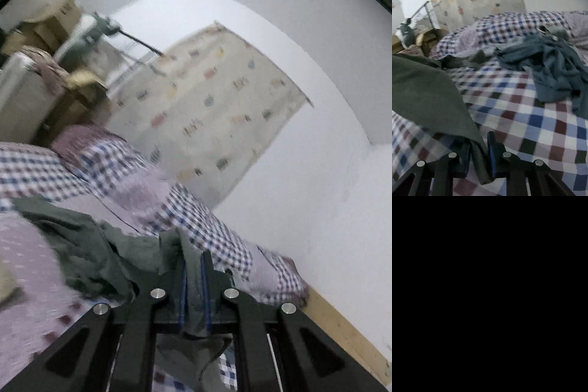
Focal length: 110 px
Operator: What distance is the blue garment seen at (558, 70) from the camera at?
Robot: About 18.9 cm from the camera.
Operator: Pick the nearer of point (432, 30) and the checked bed seen at (541, 128).
Robot: The checked bed seen at (541, 128) sits closer.
Operator: I'd like the distance from the camera to point (522, 99).
Robot: 21.4 cm.
Operator: does point (446, 147) exceed 9.4 cm in distance from the camera
Yes or no?
Robot: Yes
Operator: Tell me how far into the scene point (540, 48) sits, measured from the camera.
Robot: 24.7 cm.
Operator: Estimate the distance from the camera to point (551, 155).
Robot: 11.8 cm.
Operator: Check whether the distance from the camera to point (497, 106) is below 10 cm. Yes or no?
Robot: No
